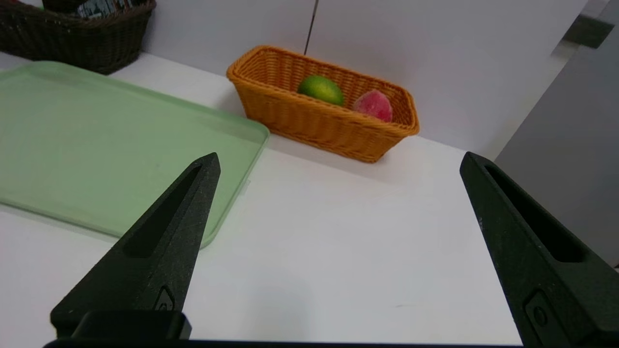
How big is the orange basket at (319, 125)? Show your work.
Actual span ≈ 27.4 cm
Edge pixels: (226, 75), (415, 134)
Span in pixels = √((415 − 226)² + (134 − 75)²) = 198 px
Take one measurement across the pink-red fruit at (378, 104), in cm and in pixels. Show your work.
Actual span ≈ 5.9 cm
Edge pixels: (359, 98), (393, 110)
Span in pixels = √((393 − 359)² + (110 − 98)²) = 36 px
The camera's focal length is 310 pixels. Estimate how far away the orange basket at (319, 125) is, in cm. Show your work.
Distance from the camera = focal length × actual span ÷ span in pixels = 310 × 27.4 ÷ 198 = 42.9 cm
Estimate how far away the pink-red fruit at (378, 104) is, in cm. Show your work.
Distance from the camera = focal length × actual span ÷ span in pixels = 310 × 5.9 ÷ 36 = 50.8 cm
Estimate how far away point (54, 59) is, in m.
0.490
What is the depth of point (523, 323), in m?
0.080
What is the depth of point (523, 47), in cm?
51.8
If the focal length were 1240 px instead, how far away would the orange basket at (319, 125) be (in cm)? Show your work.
Distance from the camera = focal length × actual span ÷ span in pixels = 1240 × 27.4 ÷ 198 = 171.6 cm
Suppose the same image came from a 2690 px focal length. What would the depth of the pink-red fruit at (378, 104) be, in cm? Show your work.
Distance from the camera = focal length × actual span ÷ span in pixels = 2690 × 5.9 ÷ 36 = 440.9 cm
